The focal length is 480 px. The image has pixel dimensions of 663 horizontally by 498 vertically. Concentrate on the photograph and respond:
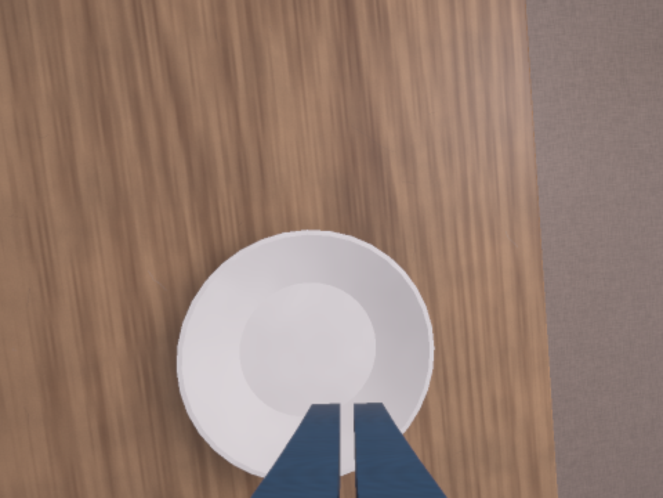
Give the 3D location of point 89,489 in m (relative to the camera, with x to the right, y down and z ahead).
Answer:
(-0.154, 0.153, 0.316)

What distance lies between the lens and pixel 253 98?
312 millimetres

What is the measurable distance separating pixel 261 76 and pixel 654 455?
162.5 cm

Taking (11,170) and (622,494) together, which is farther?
(622,494)

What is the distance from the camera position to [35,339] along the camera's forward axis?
0.306 metres

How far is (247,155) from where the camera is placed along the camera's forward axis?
31.4 centimetres

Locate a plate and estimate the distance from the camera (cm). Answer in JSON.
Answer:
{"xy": [301, 343], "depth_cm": 32.2}

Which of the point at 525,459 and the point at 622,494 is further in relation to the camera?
the point at 622,494

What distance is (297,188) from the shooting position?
1.048 feet

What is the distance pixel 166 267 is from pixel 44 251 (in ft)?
0.232

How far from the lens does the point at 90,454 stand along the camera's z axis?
31.5 centimetres

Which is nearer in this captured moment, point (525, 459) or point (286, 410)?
point (286, 410)

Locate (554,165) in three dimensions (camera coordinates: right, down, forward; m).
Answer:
(0.610, -0.228, 1.261)

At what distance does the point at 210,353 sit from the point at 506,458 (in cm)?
23.2

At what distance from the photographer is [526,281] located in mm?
344

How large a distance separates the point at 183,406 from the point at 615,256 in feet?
4.386

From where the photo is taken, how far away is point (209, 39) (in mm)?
307

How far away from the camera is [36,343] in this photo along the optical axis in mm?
307
